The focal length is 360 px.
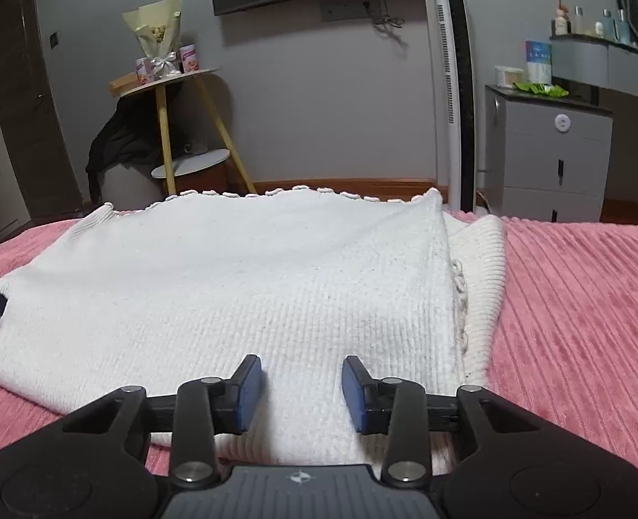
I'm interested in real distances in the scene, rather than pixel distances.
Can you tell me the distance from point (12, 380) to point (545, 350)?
319mm

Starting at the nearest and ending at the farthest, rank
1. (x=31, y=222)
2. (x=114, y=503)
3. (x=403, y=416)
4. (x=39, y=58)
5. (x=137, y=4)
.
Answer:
1. (x=114, y=503)
2. (x=403, y=416)
3. (x=137, y=4)
4. (x=39, y=58)
5. (x=31, y=222)

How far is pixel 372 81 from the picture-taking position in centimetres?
146.1

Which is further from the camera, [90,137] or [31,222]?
[31,222]

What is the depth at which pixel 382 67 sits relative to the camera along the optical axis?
55.70 inches

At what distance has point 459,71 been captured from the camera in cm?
107.1

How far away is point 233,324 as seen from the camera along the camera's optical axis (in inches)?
6.05

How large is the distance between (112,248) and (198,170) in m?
1.309

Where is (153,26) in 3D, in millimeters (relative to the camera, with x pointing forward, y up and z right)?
(1218, 1031, -699)

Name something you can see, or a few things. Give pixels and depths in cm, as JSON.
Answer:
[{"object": "pink ribbed bedspread", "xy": [587, 320], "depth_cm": 17.6}, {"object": "tall white tower fan", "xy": [452, 82], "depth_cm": 110.3}, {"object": "grey drawer cabinet", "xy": [547, 160], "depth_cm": 97.8}, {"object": "yellow-legged side table", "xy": [163, 126], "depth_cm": 136.4}, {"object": "ribbed sleeve", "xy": [484, 282], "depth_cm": 19.4}, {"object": "white knit sweater", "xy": [246, 286], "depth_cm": 17.1}]

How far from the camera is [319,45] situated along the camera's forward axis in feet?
4.679

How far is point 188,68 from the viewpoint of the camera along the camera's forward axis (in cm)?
129.4

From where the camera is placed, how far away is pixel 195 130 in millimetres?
1729

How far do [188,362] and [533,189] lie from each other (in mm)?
1221

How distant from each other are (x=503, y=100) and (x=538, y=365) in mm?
1094

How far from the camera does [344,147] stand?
1663mm

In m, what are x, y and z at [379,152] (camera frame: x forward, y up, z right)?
(1.631, 0.503, 0.284)

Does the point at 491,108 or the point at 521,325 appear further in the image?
the point at 491,108
